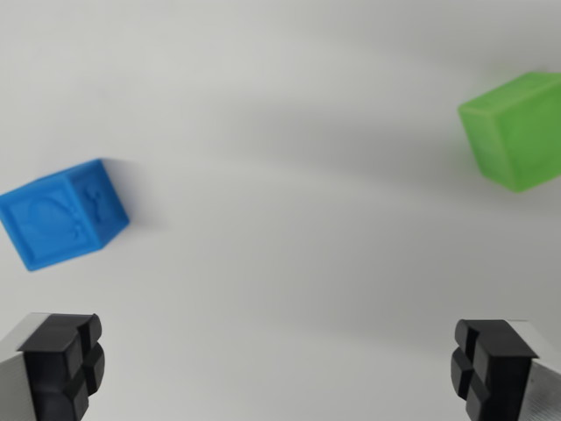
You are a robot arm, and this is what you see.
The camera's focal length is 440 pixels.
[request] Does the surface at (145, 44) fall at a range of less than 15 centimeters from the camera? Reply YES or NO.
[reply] NO
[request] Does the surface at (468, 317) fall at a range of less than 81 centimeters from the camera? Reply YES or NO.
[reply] YES
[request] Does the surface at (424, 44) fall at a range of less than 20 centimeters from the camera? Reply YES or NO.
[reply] NO
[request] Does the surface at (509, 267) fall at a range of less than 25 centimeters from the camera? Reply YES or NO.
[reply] NO
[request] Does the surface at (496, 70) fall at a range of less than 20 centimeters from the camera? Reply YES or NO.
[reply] NO
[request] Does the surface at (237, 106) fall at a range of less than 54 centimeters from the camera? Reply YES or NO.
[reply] YES
